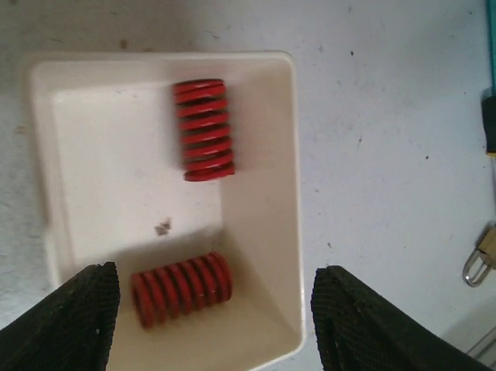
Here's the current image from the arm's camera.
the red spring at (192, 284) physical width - 2.7 centimeters
